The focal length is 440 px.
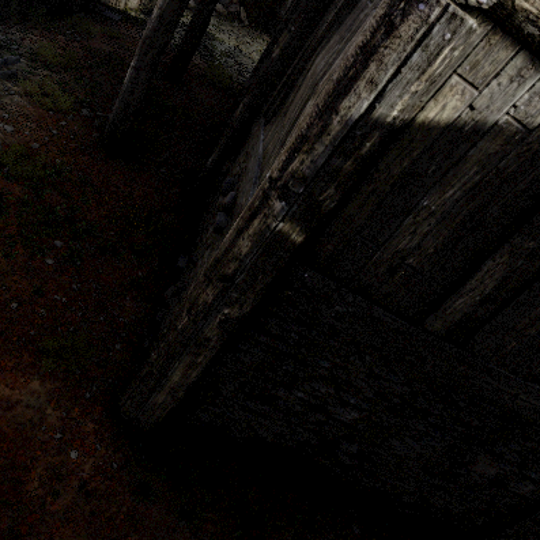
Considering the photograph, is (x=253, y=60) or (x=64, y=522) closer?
(x=64, y=522)

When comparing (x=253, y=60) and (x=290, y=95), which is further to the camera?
(x=253, y=60)

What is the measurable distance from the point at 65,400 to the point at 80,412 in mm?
220

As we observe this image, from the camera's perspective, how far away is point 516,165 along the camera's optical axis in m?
3.41

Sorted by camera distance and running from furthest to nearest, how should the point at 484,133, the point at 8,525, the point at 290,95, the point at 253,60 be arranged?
the point at 253,60 > the point at 290,95 > the point at 8,525 > the point at 484,133

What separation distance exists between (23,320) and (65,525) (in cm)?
238

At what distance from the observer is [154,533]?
4.12 meters

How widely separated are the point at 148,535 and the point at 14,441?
5.43 feet

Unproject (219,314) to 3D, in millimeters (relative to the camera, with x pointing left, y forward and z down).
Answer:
(466, 3782, 407)

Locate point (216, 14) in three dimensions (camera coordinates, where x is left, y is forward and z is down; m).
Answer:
(2.61, 20.64, -11.69)

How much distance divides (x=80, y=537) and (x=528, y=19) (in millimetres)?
5315

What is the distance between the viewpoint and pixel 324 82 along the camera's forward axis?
3.65 m

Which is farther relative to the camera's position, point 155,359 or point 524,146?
point 155,359

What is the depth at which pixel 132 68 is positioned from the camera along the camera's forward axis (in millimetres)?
7468

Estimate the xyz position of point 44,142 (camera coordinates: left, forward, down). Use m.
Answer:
(4.02, 7.43, -2.23)

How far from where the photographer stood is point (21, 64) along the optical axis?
28.7ft

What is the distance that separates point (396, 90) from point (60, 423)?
439 centimetres

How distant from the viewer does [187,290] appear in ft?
16.7

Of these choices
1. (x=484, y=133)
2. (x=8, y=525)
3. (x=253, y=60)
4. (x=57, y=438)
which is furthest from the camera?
(x=253, y=60)

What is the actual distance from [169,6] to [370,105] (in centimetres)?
550

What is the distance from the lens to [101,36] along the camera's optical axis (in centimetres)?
1186

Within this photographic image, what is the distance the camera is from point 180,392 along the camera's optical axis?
14.4ft

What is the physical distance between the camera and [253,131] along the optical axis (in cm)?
666
